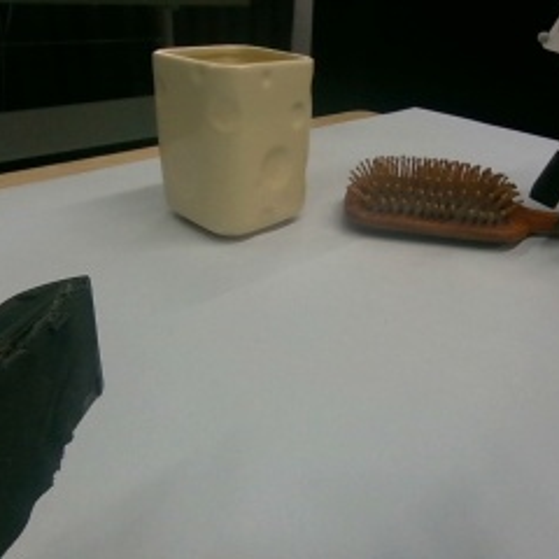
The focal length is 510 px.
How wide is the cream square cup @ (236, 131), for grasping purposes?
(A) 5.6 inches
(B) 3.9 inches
B
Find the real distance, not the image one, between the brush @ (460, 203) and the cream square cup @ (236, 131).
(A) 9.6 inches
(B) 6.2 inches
B
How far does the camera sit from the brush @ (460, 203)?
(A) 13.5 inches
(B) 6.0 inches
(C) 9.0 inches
A
